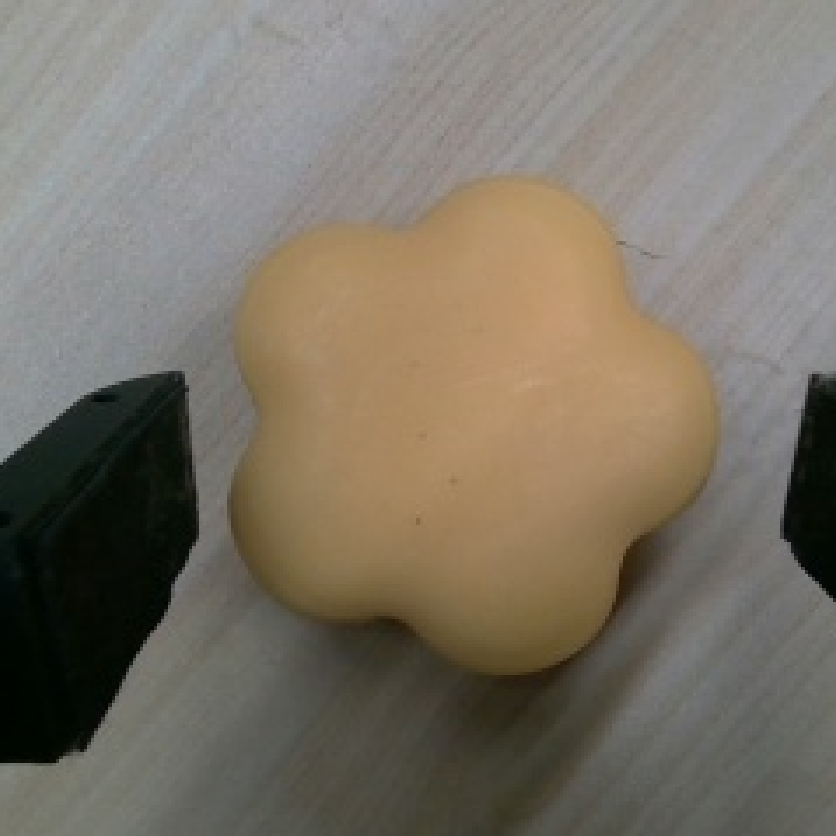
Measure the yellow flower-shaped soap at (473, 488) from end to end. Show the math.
Physical span ≈ 6.0 cm
Edge pixels: (469, 665), (480, 183)
Span in the image = √((480 - 469)² + (665 - 183)²) = 482 px
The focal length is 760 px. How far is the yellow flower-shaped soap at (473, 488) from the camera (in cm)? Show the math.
Depth = focal length · physical span / span in the image = 760 · 6.0 / 482 = 9.5 cm
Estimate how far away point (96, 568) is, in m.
0.074
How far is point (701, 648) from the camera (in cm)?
12.6
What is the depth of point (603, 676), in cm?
12.5
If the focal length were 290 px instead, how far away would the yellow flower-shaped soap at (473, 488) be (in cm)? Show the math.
Depth = focal length · physical span / span in the image = 290 · 6.0 / 482 = 3.6 cm
